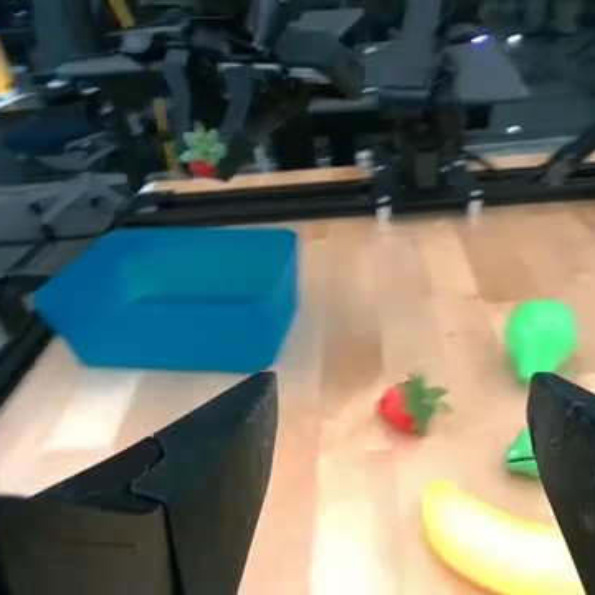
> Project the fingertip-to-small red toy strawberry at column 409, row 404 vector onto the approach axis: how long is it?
8 inches more.
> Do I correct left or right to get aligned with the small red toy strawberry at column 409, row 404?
It's right for the small red toy strawberry at column 409, row 404.
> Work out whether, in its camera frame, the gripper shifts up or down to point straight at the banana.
It has to go down to point at the banana.
